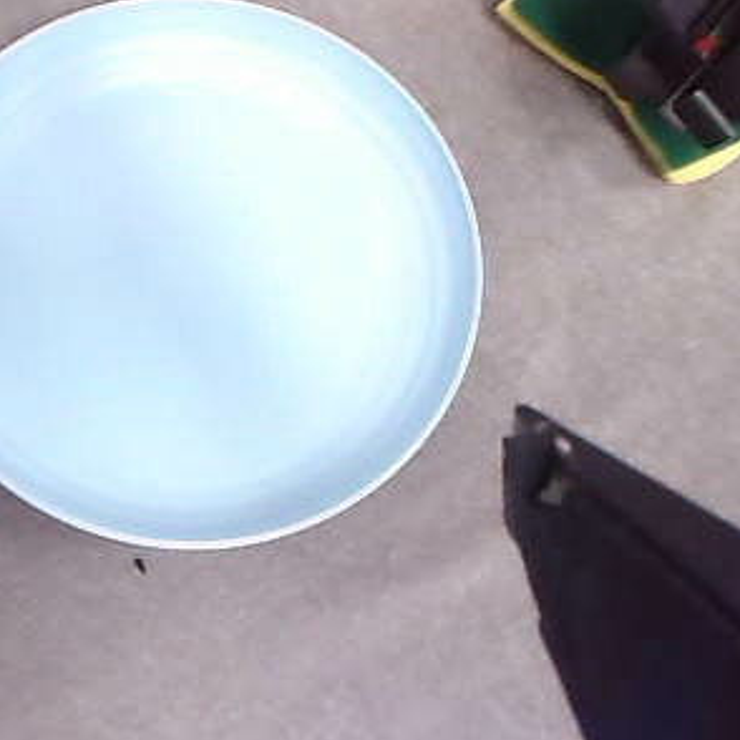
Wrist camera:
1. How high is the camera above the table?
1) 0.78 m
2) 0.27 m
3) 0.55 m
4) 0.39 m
4)
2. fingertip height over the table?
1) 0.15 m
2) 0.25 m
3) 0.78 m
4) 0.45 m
2)
